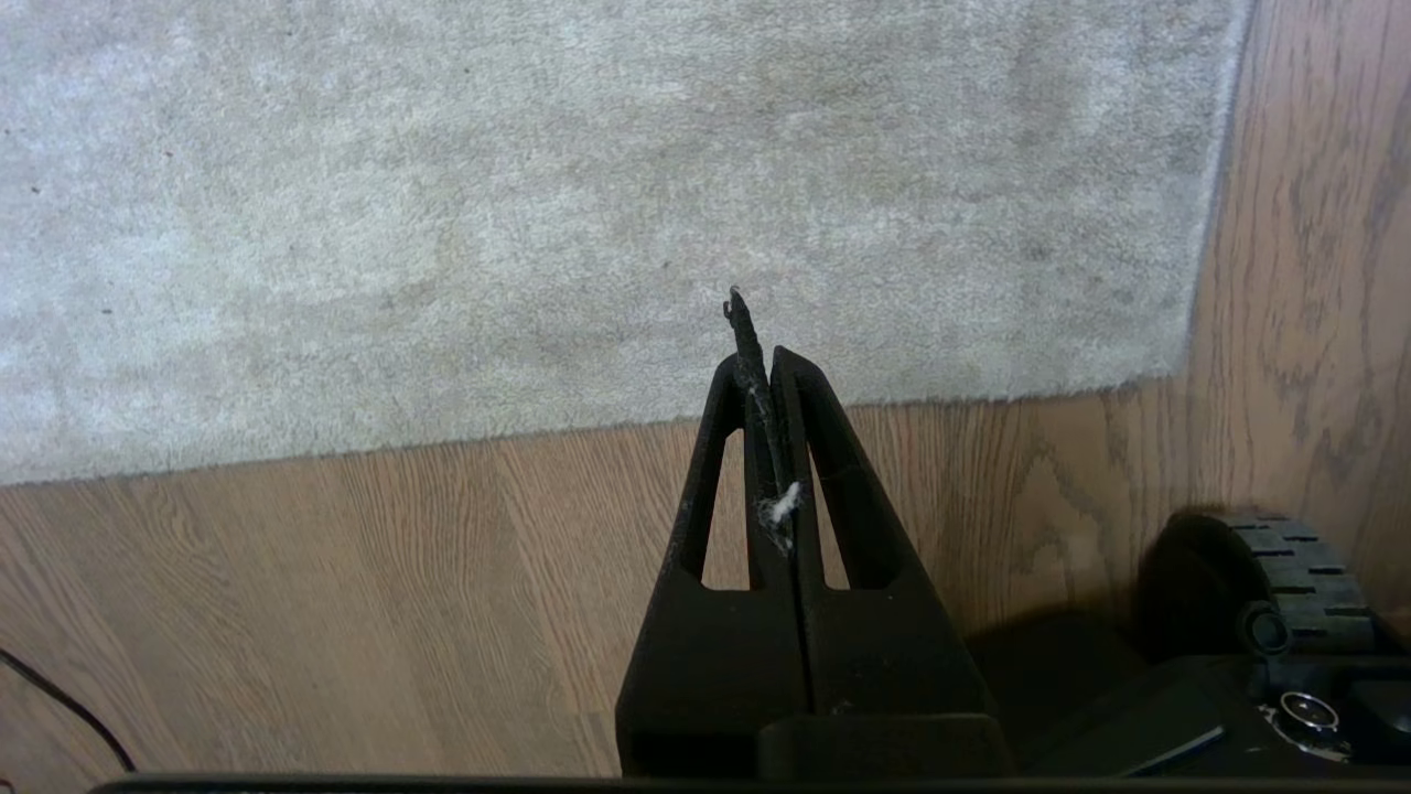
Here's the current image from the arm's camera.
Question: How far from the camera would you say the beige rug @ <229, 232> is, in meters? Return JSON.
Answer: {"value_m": 0.466}

